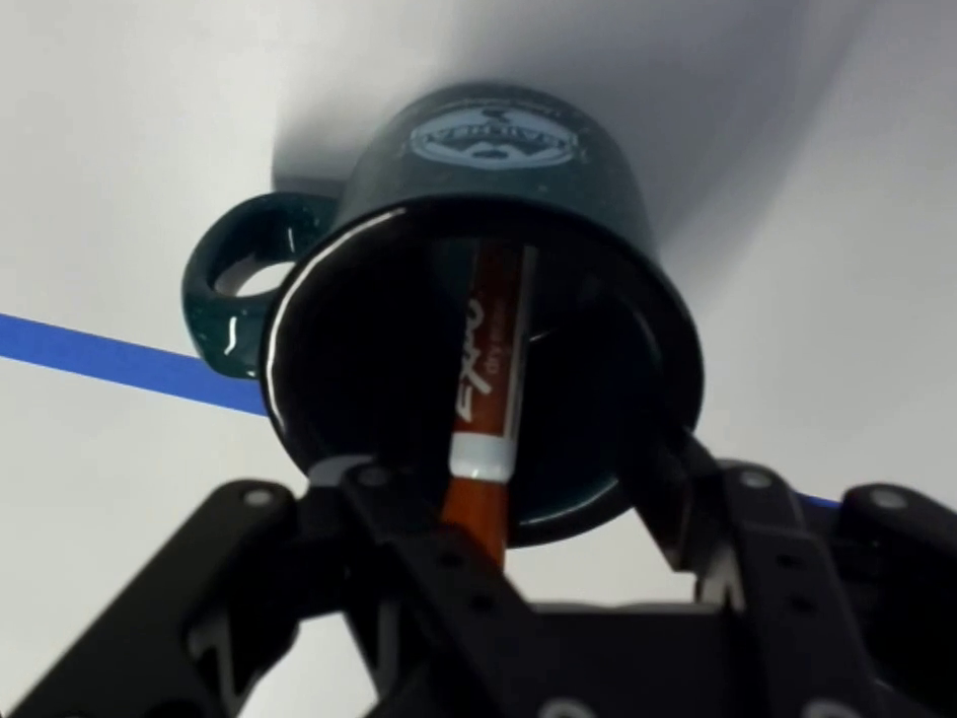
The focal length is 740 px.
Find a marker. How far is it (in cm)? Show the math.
Location: (491, 366)
Edge pixels: (456, 400), (521, 406)
Span in the image = √((521 - 456)² + (406 - 400)²) = 65 px
Real span ≈ 1.6 cm
Depth = focal length × real span / span in the image = 740 × 1.6 / 65 = 18.2 cm
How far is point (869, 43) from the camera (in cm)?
19.7
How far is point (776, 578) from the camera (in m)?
0.092
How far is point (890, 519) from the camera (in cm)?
11.2
